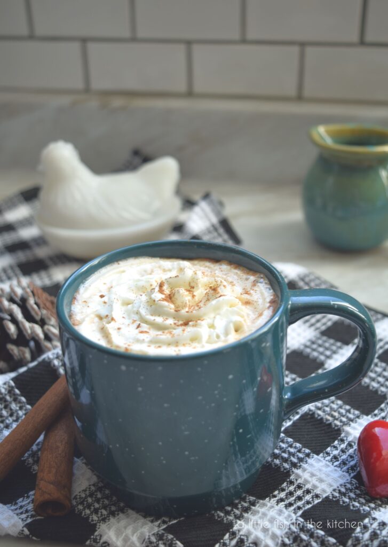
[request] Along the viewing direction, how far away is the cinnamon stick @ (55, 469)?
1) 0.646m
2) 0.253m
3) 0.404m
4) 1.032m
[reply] 3
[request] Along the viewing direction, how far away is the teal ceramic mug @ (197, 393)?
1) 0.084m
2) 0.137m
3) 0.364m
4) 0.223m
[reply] 3
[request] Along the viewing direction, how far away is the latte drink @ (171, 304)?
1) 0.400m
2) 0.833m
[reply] 1
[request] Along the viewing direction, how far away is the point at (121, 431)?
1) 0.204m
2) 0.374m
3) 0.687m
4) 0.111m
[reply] 2
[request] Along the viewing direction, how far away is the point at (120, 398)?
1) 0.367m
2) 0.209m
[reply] 1
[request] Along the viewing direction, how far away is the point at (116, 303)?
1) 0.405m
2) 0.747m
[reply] 1
